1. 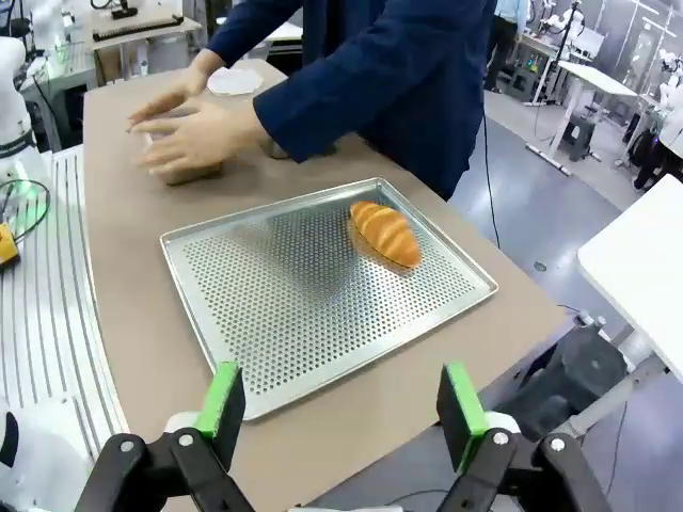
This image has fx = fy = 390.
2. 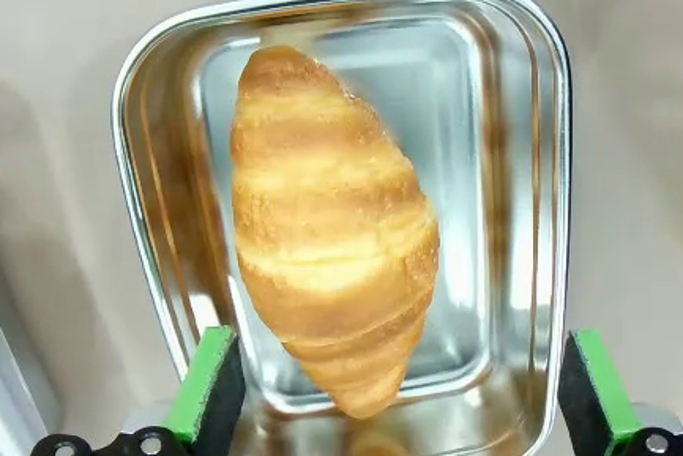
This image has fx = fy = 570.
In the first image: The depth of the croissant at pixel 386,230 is 55.0 centimeters.
